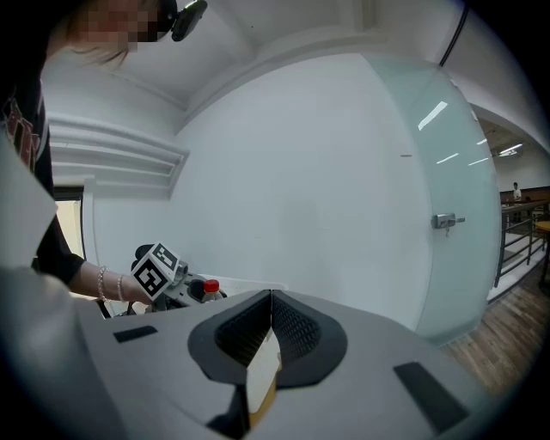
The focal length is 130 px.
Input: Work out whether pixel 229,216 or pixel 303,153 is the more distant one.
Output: Pixel 229,216.
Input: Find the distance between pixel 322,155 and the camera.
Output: 0.705 meters.
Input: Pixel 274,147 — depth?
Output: 0.809 meters.
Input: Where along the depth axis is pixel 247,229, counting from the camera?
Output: 0.927 meters.
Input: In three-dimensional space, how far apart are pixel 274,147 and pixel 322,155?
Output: 0.326 meters.
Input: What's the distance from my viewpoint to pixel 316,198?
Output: 0.743 meters.
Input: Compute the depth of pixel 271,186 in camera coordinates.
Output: 0.843 meters.
